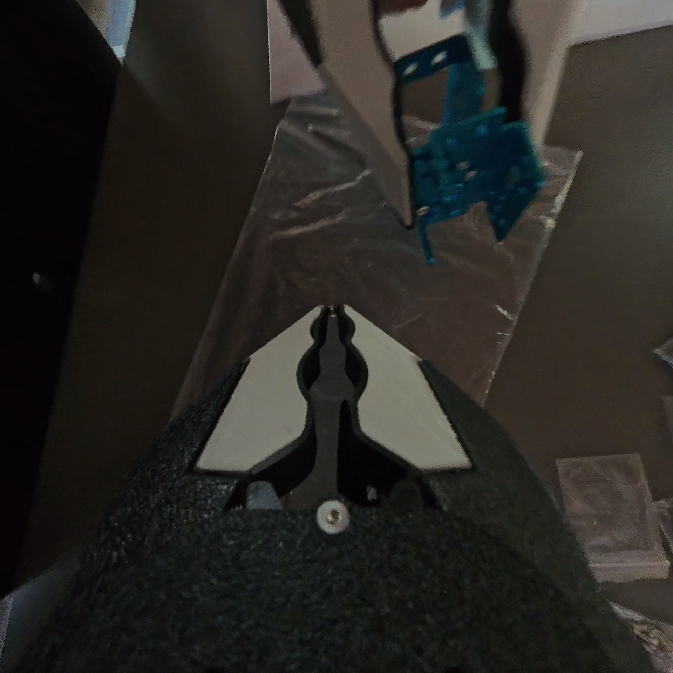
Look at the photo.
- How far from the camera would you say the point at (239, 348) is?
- 18.3 centimetres
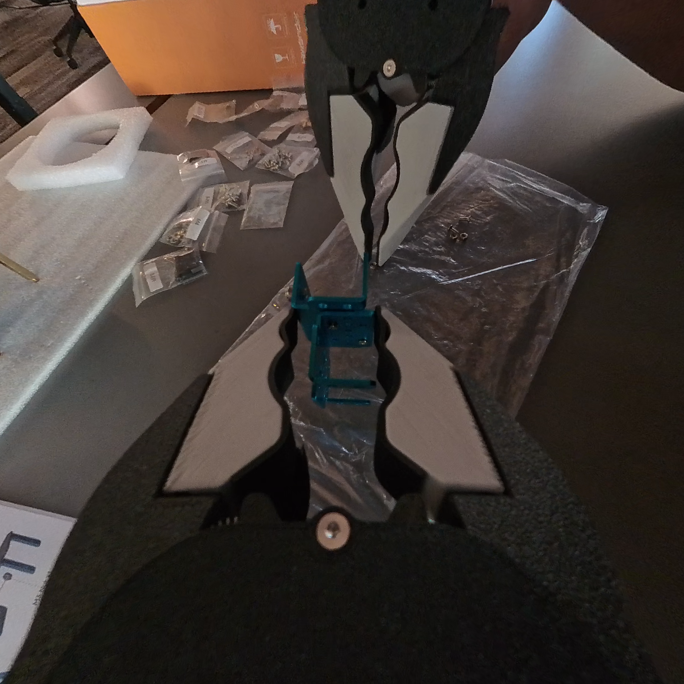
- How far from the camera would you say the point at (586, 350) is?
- 18.5 centimetres
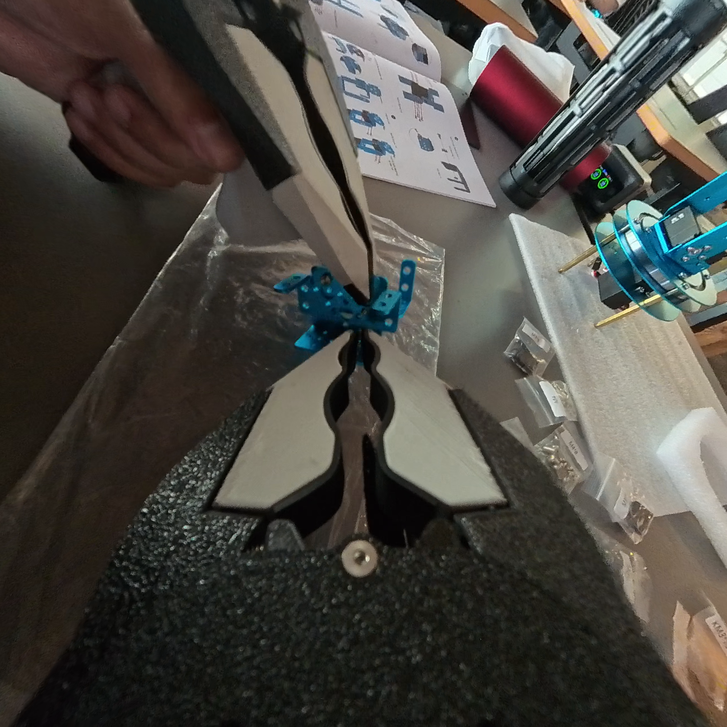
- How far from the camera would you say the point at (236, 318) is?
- 17.0 centimetres
